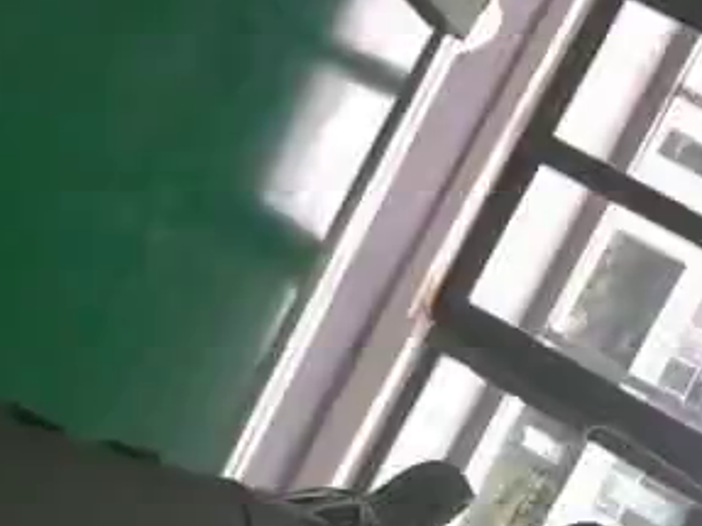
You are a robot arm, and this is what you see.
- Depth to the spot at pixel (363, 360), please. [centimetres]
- Around 300 cm
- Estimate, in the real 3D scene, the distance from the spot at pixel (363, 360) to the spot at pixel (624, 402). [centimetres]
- Around 74 cm
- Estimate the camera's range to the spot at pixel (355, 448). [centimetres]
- Around 306 cm
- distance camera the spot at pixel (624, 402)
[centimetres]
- Around 287 cm
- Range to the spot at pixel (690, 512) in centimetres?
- Around 277 cm
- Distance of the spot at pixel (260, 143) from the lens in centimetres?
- Around 75 cm
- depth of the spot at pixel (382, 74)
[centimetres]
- Around 85 cm
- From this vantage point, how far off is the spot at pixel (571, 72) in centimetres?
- Around 303 cm
